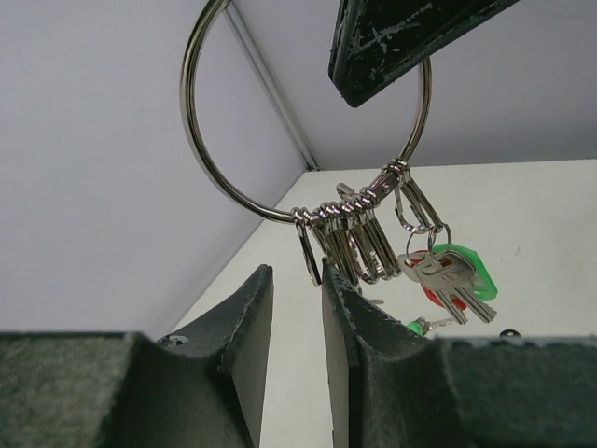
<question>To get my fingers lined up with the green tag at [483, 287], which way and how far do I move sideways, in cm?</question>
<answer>Right 9 cm.</answer>
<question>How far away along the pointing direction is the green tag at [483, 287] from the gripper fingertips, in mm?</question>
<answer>8 mm.</answer>
